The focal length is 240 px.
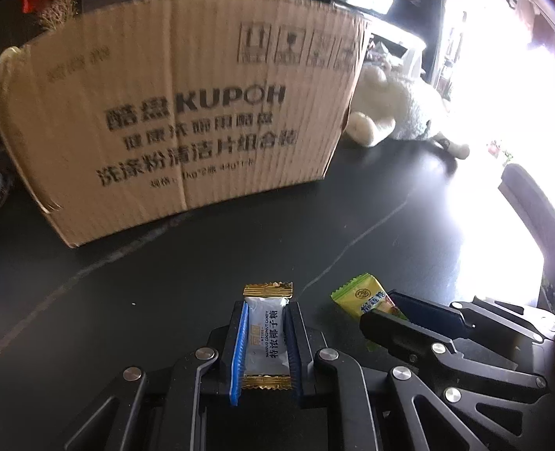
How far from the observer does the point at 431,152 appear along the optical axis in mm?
353

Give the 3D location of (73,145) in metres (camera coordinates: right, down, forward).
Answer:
(-0.107, -0.046, 0.088)

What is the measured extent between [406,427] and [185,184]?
0.559ft

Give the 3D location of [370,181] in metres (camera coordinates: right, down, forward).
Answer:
(0.102, -0.050, 0.248)

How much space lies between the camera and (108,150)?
0.342ft

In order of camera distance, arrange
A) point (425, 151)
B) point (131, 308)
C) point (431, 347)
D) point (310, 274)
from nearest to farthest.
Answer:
point (431, 347)
point (131, 308)
point (310, 274)
point (425, 151)

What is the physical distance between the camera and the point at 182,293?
14.0cm

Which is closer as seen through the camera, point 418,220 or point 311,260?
point 311,260

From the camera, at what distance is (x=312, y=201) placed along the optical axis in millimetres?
210

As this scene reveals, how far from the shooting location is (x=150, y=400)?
0.055m

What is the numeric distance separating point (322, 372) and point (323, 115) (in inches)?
6.22

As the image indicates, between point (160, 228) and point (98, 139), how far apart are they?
0.087 meters

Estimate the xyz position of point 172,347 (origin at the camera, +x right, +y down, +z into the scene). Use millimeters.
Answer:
(-61, 70, 118)

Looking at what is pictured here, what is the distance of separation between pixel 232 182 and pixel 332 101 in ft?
0.308

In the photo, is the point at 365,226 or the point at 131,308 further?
the point at 365,226

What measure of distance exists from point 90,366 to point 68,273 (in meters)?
0.074

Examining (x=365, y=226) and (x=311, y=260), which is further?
(x=365, y=226)

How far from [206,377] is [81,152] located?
0.127m

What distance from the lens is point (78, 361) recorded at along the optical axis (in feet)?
0.309

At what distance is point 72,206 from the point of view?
0.367 feet

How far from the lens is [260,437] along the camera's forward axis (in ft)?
0.308

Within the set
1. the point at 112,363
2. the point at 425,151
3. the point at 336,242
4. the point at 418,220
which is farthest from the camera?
the point at 425,151

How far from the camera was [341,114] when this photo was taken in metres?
0.166
